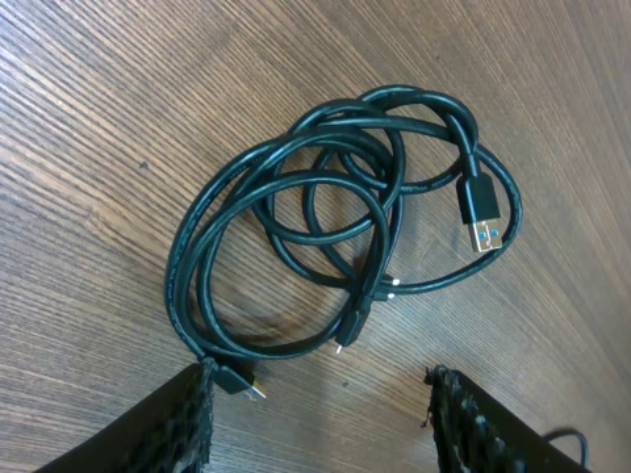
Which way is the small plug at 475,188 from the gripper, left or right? right
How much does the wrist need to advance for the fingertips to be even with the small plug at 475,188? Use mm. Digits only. 95
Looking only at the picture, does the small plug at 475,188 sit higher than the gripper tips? yes
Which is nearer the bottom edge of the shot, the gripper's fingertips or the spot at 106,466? the spot at 106,466
